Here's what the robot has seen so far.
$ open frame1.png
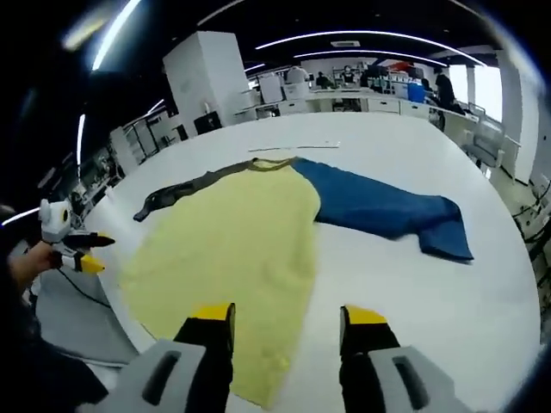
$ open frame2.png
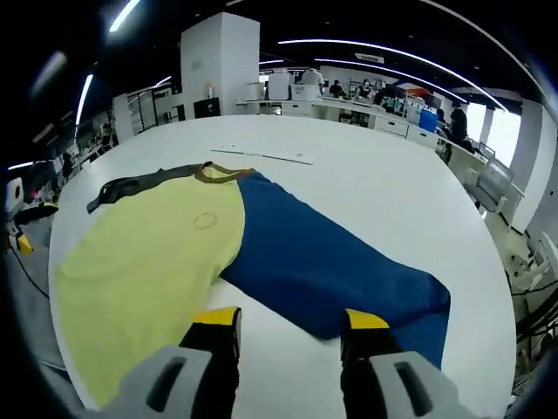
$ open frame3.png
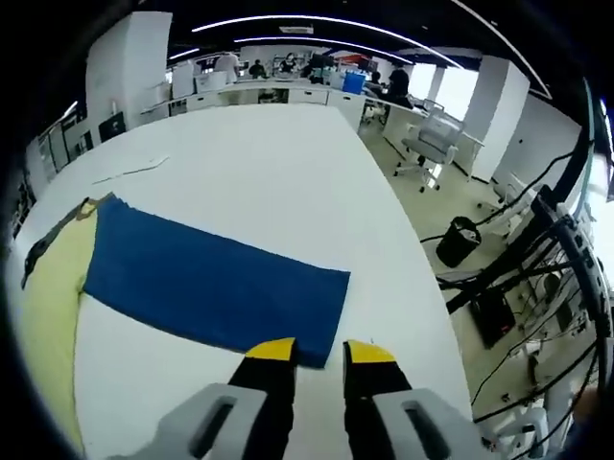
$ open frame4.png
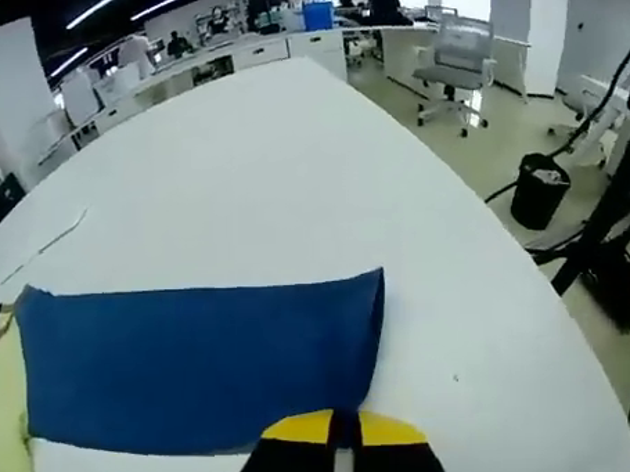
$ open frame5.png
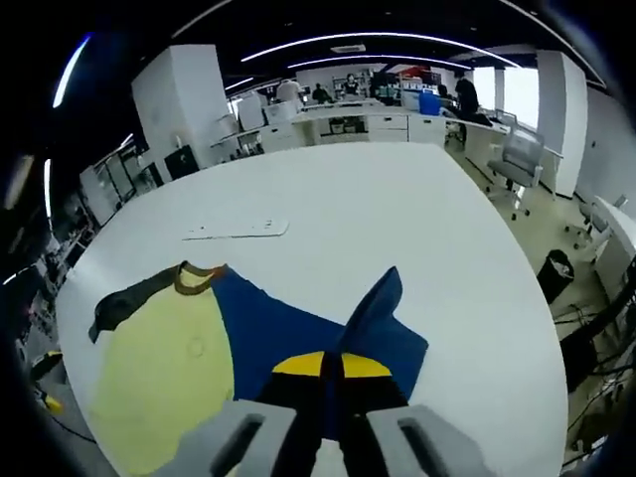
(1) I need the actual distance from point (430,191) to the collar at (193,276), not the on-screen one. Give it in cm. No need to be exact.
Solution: Roughly 52 centimeters.
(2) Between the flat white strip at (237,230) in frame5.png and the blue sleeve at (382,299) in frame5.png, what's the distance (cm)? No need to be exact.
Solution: The distance is about 37 centimeters.
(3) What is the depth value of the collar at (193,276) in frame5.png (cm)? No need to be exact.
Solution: About 33 centimeters from the camera.
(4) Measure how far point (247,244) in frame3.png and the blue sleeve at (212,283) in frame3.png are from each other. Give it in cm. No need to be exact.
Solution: It's about 6 centimeters.
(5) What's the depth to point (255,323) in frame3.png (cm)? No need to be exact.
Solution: That's 15 centimeters.
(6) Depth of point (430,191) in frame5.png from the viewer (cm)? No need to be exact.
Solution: 42 centimeters.
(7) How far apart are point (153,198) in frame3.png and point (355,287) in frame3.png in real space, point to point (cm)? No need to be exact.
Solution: Around 33 centimeters.
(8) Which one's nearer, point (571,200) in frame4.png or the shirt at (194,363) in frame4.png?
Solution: The shirt at (194,363) in frame4.png is closest.
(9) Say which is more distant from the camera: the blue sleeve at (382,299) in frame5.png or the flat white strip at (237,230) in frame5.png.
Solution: My answer is the flat white strip.
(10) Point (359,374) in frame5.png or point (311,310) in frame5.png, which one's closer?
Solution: That's point (359,374) in frame5.png.
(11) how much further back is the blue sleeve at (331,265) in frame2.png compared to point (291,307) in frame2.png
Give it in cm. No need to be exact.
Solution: My estimate is 3 centimeters.
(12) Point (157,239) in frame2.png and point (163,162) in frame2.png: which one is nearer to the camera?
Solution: Point (157,239) in frame2.png.
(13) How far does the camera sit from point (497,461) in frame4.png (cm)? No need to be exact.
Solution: Point (497,461) in frame4.png sits about 9 centimeters away.
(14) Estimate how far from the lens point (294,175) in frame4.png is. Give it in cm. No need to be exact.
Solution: About 29 centimeters.
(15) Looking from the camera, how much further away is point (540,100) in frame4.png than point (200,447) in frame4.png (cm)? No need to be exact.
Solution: Around 237 centimeters deeper.
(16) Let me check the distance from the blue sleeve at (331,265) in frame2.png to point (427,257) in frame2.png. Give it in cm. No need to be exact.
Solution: Best guess: 14 centimeters.
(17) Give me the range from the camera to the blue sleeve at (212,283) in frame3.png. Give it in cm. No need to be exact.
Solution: I'd say 17 centimeters.
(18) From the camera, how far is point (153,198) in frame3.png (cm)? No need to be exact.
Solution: Roughly 25 centimeters.
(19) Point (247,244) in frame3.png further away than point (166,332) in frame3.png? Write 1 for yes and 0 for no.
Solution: 1
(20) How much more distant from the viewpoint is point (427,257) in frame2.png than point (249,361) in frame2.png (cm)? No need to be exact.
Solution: My estimate is 7 centimeters.
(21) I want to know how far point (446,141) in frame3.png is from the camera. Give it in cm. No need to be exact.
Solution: Roughly 174 centimeters.
